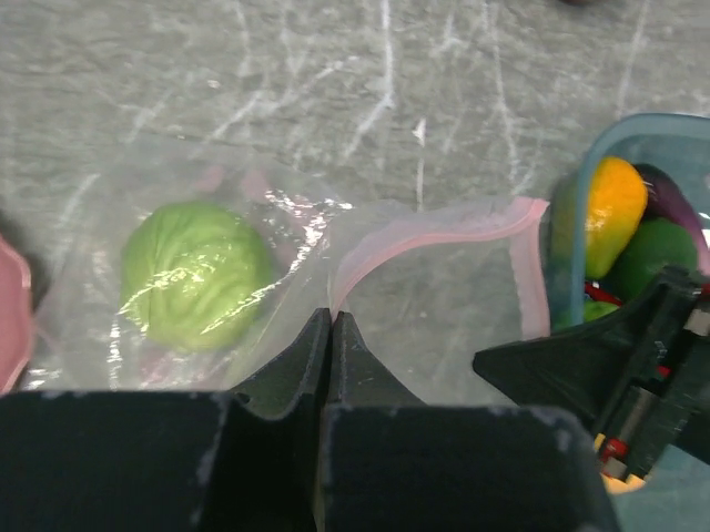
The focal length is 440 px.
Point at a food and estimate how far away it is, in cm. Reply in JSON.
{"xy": [195, 263], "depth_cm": 30.4}
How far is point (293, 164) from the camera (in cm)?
35.7
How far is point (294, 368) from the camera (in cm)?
9.3
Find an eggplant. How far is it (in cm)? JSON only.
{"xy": [667, 204], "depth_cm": 38.8}
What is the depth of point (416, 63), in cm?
38.7
